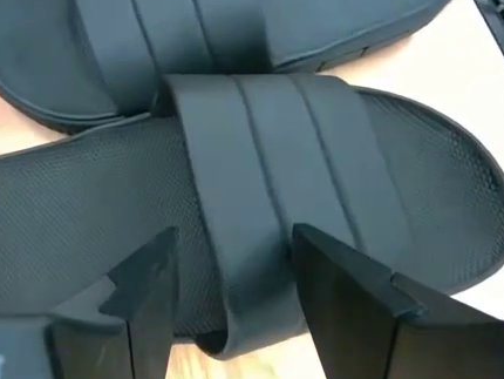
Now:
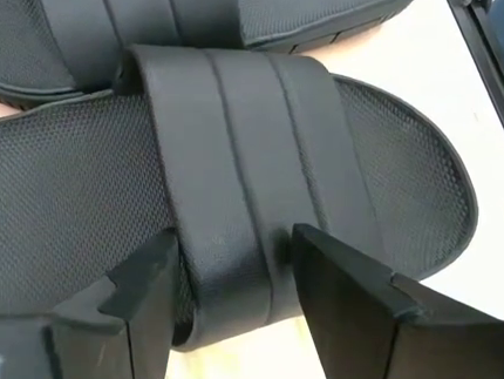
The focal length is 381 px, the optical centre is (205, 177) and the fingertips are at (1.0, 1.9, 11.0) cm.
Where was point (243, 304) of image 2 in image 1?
[274, 312]
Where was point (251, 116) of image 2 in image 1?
[282, 134]
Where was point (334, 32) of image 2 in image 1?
[362, 47]
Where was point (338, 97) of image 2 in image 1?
[365, 113]
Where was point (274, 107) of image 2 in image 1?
[301, 126]
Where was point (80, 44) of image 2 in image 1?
[122, 73]
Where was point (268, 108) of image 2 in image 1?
[295, 126]
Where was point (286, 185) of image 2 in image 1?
[318, 202]
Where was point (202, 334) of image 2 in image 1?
[237, 343]
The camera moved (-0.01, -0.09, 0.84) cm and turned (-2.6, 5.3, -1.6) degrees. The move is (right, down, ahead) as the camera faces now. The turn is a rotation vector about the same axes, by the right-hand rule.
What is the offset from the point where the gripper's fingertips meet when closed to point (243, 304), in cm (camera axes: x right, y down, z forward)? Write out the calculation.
Same point in image 1: (274, 312)
Lens distortion: small
Corrected for the turn = (274, 312) rotated by (2.6, -5.3, 1.6) degrees = (234, 293)
Disparity in y = 293 − 304 = -11 px
Pixels from centre = 293 − 177 = 116 px
Depth = (focal length × move down − pixels from centre × move ahead) / disparity = (381 × (-0.09) − 116 × 0.84) / (-11) = (-34.29 − 97.44) / (-11) = -131.73 / (-11) = 12.0 cm
Right of the camera = (x − centre x) × depth / focal length = (243 − 205) × 12.0 / 381 = 1.2 cm
Down from the camera = (y − centre y) × depth / focal length = (304 − 177) × 12.0 / 381 = 4.0 cm
From the fingertips = (right, down, depth) − fingertips = (1.2, 4.0, 12.0) − (1.0, 1.9, 11.0) = (0.2, 2.1, 1.0) cm
Between the fingers? no
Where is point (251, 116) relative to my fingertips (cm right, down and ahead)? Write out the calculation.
Same point in image 1: (282, 134)
Lens distortion: small
Corrected for the turn = (282, 134) rotated by (2.6, -5.3, 1.6) degrees = (248, 119)
Disparity in x = 248 − 251 = -3 px, too small to triangulate
Depth ≈ 12.5 cm
Right of the camera = (x − centre x) × depth / focal length = (251 − 205) × 12.5 / 381 = 1.5 cm
Down from the camera = (y − centre y) × depth / focal length = (116 − 177) × 12.5 / 381 = -2.0 cm
From the fingertips = (right, down, depth) − fingertips = (1.5, -2.0, 12.5) − (1.0, 1.9, 11.0) = (0.5, -3.9, 1.5) cm
Between the fingers? no
